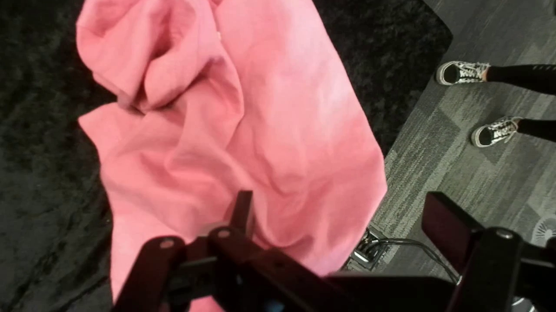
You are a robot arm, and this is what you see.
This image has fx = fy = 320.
The surface at (448, 177) is how far from the camera? Roughly is fine. Tell me briefly.
1.4m or so.

The surface at (518, 45) is how far from the camera? Roughly is fine. Tell me briefly.
That's 1.5m.

camera to the surface at (491, 29) distance pls
Roughly is fine. Tell me briefly.
About 1.4m.

Which is the more distant of the surface at (142, 217) and the surface at (432, 99)? Tell me briefly.
My answer is the surface at (432, 99).

From the surface at (448, 177), how far is the surface at (432, 99)? Roughly is fine. Tell me briefly.
Somewhere around 0.4m.

Is the separation between the surface at (509, 215) and the camera under 2m? Return a boolean.
true

Looking at this photo, what's the depth of the surface at (173, 118)? Roughly is fine. Tell me briefly.
Approximately 0.2m.

Measure the surface at (173, 118) to the surface at (518, 45), straight line. Roughly is fine. Tell me briefly.
Close to 1.8m.

